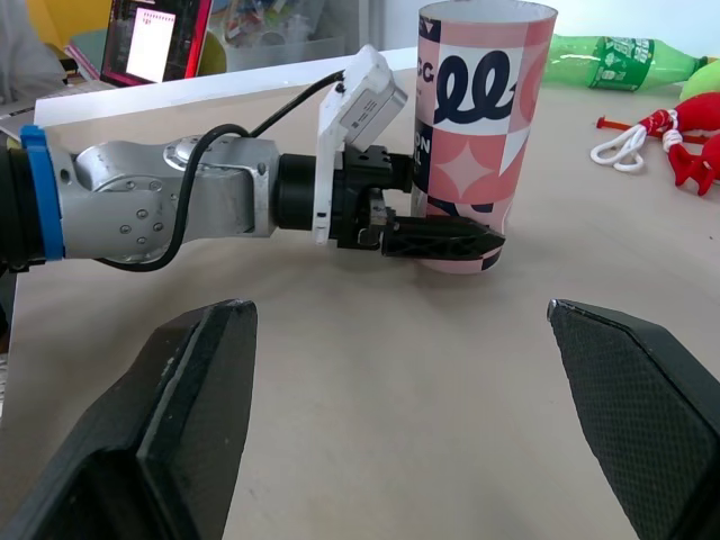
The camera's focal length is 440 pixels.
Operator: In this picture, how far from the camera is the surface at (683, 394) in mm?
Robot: 62 millimetres.
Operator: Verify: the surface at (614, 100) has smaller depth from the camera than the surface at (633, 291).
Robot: No.
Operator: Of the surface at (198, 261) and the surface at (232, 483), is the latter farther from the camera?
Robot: No.
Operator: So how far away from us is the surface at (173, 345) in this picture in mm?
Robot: 69 millimetres.
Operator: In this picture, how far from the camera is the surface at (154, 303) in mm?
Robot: 278 millimetres.
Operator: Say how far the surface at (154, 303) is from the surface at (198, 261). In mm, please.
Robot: 43 millimetres.
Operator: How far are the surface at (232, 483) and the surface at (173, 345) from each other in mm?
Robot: 27 millimetres.
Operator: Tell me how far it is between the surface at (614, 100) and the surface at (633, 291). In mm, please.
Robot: 404 millimetres.
